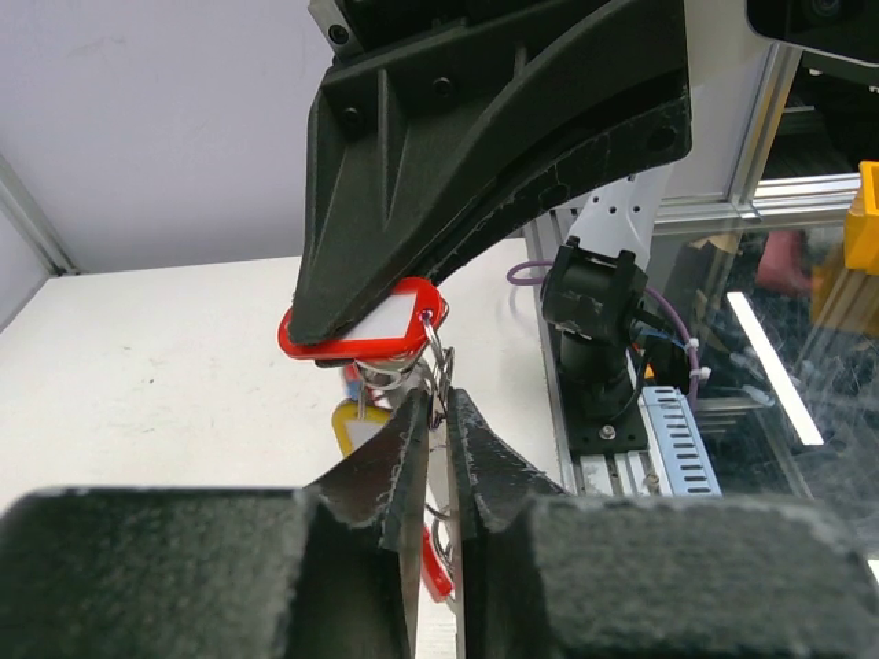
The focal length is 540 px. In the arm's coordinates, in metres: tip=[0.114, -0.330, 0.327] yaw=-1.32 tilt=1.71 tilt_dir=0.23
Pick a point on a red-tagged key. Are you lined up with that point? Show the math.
Red-tagged key: pixel (389, 332)
Going straight down, the gripper lands at: (440, 400)
Gap right in the picture ≈ -0.009 m
Gap up in the picture ≈ -0.003 m
Picture right, in the arm's axes = (cos(yaw), sin(yaw)) = (cos(-1.32), sin(-1.32)) = (0.248, -0.969)
Picture up, in the arm's axes = (-sin(yaw), cos(yaw)) = (0.969, 0.248)
Move = gap right × picture right + gap up × picture up = -0.009 × (0.248, -0.969) + (-0.003) × (0.969, 0.248) = (-0.005, 0.008) m
Target = tip + move = (0.114, -0.330) + (-0.005, 0.008) = (0.109, -0.322) m
Length of the move = √((-0.005)² + 0.008²) = 0.009 m
Lined up (within 0.02 m)? 0.009 < 0.02, so yes
